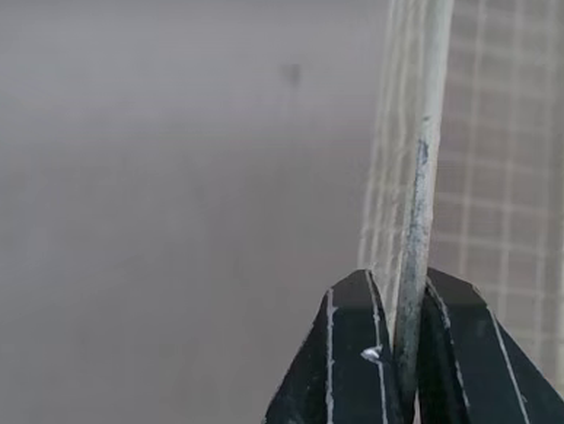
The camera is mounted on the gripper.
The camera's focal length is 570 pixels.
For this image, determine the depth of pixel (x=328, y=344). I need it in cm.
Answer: 7 centimeters
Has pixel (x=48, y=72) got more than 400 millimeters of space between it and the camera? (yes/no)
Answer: no
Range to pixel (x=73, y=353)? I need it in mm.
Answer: 188 millimeters
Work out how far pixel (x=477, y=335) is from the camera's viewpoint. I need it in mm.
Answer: 69 millimeters
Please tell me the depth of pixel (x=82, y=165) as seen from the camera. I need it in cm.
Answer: 20 centimeters
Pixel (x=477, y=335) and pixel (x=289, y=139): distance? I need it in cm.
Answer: 14 centimeters
